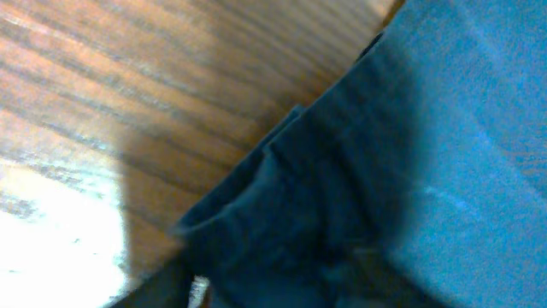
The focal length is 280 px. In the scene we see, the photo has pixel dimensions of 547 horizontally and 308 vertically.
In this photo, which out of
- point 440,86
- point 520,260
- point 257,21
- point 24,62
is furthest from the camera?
point 520,260

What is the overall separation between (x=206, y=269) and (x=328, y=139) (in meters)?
0.067

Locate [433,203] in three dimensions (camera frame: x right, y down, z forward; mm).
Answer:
(77, 24, 134)

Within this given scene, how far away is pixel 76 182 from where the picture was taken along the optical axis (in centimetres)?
8.8

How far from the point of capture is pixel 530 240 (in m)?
0.163

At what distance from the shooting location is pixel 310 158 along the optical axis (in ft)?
0.359

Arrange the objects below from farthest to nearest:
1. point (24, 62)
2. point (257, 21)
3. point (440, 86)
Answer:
point (440, 86) > point (257, 21) > point (24, 62)

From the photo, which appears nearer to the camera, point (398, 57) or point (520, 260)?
point (398, 57)

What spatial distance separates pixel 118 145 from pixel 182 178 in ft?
0.077

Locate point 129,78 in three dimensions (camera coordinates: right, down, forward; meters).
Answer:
(-0.048, -0.025, 0.090)

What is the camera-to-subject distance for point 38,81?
83mm

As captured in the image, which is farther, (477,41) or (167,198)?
(477,41)

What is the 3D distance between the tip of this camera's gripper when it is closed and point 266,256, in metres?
0.012

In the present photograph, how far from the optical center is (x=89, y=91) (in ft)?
0.286

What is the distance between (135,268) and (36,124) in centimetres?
5.6

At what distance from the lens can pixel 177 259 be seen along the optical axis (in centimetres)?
7.5

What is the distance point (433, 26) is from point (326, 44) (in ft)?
0.176

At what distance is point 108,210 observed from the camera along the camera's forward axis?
0.092m

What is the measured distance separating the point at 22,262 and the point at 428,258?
16.4 centimetres

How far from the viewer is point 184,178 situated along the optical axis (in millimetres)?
99

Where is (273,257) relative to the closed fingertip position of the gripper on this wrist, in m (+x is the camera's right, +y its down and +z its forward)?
(0.000, 0.006, 0.011)

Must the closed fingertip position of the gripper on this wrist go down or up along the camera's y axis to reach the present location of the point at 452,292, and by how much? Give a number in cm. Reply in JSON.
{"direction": "down", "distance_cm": 4.0}

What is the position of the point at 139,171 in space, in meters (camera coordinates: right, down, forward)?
(-0.046, 0.006, 0.094)

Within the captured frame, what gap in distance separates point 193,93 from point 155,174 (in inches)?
1.23

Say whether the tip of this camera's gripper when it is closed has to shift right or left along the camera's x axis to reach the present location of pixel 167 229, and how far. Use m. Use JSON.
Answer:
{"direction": "left", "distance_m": 0.038}

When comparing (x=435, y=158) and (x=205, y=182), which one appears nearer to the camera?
(x=205, y=182)

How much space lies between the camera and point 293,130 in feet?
0.354
